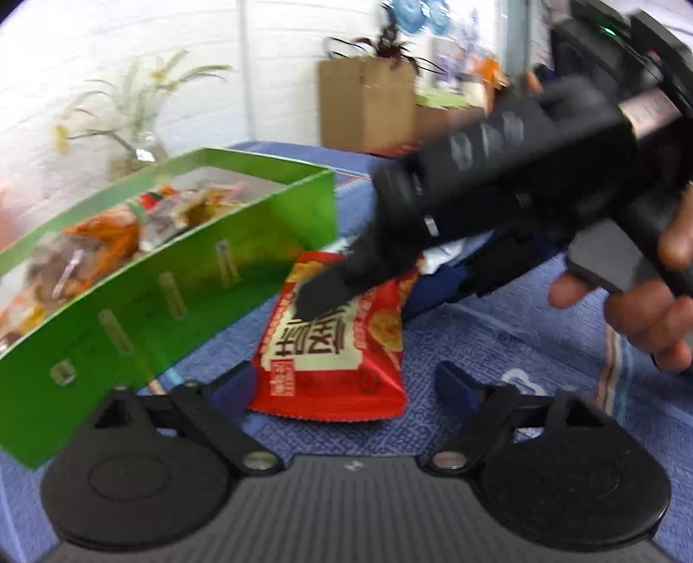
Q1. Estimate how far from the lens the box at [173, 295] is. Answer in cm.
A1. Close to 14.7 centimetres.

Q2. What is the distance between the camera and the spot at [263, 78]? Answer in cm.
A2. Looks like 58.8 centimetres.

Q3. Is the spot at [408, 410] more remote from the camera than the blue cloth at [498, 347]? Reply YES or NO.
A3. NO

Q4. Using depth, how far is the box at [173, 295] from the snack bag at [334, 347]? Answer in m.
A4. Somewhere around 0.087 metres.

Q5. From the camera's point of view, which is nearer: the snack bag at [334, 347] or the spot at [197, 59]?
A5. The nearer one is the snack bag at [334, 347].

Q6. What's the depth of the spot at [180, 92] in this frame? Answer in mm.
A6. 466 millimetres or so.

